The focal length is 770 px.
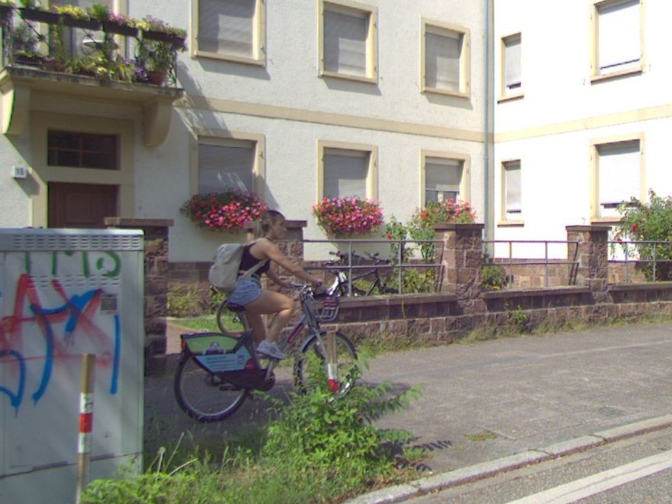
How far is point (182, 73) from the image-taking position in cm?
1494

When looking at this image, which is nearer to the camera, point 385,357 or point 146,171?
point 385,357

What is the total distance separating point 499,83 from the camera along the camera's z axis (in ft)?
61.8

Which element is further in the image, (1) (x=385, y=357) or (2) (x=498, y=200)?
(2) (x=498, y=200)

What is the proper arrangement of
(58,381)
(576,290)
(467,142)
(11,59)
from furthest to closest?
(467,142) > (11,59) > (576,290) > (58,381)

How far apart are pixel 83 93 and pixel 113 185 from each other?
165 centimetres

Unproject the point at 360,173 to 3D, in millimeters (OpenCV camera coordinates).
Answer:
(581, -1676, 17186)

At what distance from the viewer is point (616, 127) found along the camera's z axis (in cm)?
1574

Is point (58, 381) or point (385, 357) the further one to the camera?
point (385, 357)

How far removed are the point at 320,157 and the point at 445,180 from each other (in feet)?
11.6

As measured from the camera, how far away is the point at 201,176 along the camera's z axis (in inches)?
603

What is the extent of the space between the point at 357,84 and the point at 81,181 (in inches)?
240

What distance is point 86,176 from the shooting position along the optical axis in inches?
554

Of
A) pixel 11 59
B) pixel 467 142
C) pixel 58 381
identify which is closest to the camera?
pixel 58 381

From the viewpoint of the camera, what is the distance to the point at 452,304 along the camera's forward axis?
10.7 metres

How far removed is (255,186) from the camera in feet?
51.9

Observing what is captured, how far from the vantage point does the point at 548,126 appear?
57.1ft

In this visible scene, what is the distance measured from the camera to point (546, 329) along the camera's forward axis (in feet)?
37.8

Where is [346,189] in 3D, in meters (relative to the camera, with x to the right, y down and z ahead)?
(0.29, -1.31, 17.01)

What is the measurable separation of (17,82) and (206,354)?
8.13 meters

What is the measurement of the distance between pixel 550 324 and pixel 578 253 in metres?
1.51

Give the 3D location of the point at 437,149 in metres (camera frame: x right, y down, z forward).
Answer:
(2.41, -2.33, 18.04)

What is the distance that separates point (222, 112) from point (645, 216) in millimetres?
8632
